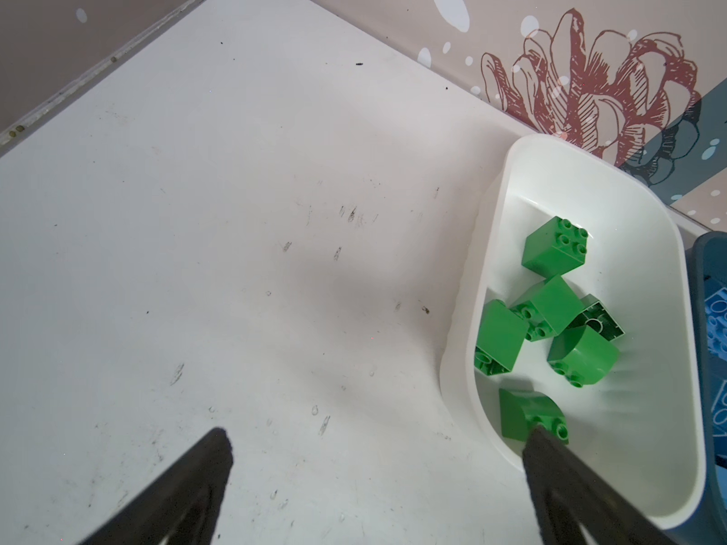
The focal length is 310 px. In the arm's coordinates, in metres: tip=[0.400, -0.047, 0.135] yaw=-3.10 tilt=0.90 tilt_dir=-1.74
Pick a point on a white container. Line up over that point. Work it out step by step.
White container: pixel (633, 417)
Going straight down, the gripper lands at: (326, 425)
Offset right in the picture ≈ 0.220 m
Offset up in the picture ≈ 0.001 m
Picture right, in the arm's axes = (cos(yaw), sin(yaw)) = (cos(-3.10), sin(-3.10)) = (-0.999, -0.042)
Picture up, in the arm's axes = (-sin(yaw), cos(yaw)) = (0.042, -0.999)
Move = offset right · picture right + offset up · picture up = 0.220 · (-0.999, -0.042) + 0.001 · (0.042, -0.999) = (-0.220, -0.010) m
New position = tip + move = (0.400, -0.047) + (-0.220, -0.010) = (0.180, -0.057) m
Length of the move = √((-0.220)² + (-0.010)²) = 0.220 m
Already lined up (within 0.02 m)? 0.220 ≥ 0.02, so no
